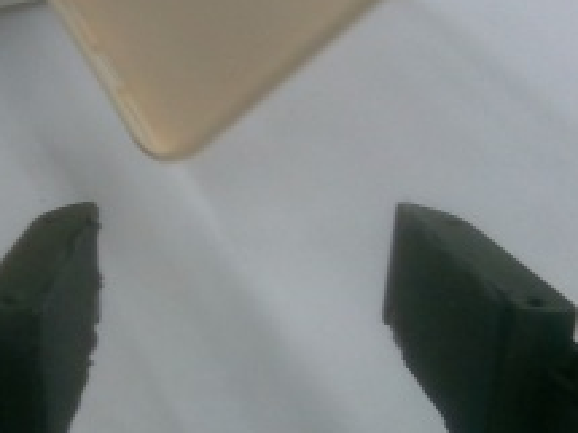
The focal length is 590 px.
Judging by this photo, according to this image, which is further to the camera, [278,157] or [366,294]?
[278,157]

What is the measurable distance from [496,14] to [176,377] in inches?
10.76

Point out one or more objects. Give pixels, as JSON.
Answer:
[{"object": "case", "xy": [256, 6]}]

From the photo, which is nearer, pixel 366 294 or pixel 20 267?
pixel 20 267

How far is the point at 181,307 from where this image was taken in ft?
0.664

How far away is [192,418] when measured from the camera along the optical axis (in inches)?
7.15

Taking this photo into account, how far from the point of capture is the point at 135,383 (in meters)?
0.184

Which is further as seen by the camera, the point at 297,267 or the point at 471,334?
the point at 297,267

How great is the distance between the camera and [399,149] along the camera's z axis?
268mm

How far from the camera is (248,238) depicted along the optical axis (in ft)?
0.741

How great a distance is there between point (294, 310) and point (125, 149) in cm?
9.8

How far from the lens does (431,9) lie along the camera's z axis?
33.9 centimetres

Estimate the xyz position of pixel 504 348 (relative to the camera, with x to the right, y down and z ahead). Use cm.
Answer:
(2.5, 1.6, 7.5)

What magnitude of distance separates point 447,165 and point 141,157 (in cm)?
13.2

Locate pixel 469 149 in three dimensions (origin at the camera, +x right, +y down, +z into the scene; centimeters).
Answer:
(7.9, -3.0, 27.6)

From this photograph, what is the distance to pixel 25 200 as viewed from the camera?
21.5 centimetres

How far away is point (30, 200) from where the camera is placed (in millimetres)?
215

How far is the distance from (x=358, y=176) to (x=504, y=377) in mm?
182
